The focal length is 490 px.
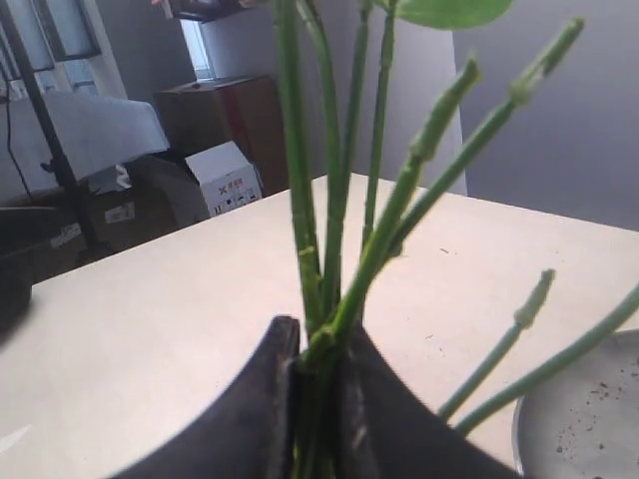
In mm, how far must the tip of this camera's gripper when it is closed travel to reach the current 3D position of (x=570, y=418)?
297

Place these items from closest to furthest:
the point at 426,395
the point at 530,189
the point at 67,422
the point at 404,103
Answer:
the point at 426,395 → the point at 67,422 → the point at 530,189 → the point at 404,103

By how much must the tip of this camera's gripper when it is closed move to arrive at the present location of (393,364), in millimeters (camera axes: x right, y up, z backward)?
(66, -94, -308)

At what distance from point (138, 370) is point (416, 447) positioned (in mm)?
489

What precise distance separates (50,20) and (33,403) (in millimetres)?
3044

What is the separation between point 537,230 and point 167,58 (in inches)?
99.10

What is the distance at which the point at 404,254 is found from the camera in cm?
62.0

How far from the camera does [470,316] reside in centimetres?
47.3

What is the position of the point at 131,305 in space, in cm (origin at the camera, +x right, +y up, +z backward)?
(-24.2, -11.2, -63.9)

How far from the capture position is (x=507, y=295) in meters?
0.493

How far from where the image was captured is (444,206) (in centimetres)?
74.3

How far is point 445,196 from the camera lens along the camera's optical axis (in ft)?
2.563

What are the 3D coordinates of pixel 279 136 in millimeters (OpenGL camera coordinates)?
(-171, 364, -2145)

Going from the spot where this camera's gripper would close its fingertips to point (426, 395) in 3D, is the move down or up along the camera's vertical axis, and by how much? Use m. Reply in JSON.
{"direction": "down", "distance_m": 0.106}

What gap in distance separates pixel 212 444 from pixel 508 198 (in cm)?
109.5

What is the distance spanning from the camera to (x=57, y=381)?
1.661 ft

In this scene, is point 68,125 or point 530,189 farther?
point 68,125

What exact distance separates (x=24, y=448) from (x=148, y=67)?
2.635 m

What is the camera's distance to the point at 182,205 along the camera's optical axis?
192.2 centimetres

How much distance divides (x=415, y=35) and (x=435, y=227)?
0.702m

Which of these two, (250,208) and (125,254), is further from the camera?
(250,208)

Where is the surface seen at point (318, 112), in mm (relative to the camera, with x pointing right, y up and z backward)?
(-1, 402, -1843)

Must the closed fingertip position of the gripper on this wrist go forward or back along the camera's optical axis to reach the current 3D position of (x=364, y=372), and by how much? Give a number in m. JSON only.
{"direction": "back", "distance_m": 0.034}

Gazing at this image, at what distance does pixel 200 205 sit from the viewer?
70.39 inches

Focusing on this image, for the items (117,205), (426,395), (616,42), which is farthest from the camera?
(117,205)

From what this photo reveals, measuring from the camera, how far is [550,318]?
44.6 centimetres

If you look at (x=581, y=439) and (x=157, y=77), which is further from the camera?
(x=157, y=77)
